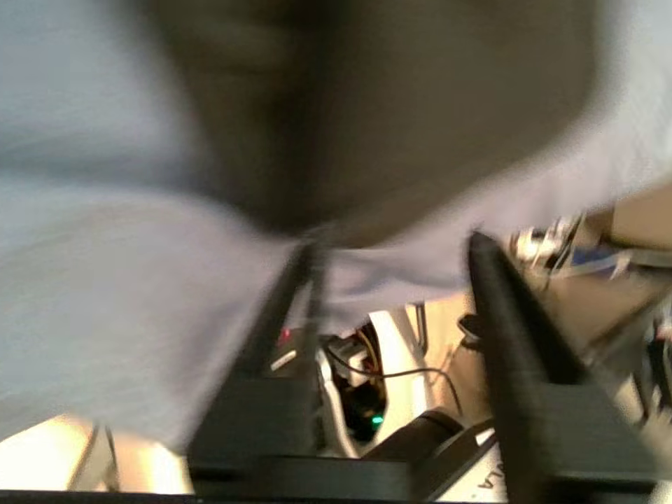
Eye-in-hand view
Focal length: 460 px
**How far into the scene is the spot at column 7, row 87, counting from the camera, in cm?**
13.5cm

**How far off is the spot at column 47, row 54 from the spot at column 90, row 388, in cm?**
11.4cm

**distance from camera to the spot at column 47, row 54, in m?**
0.139m

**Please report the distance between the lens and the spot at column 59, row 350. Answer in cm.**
16.3cm

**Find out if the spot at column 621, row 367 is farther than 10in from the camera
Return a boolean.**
True

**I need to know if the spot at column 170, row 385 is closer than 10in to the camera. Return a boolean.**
True

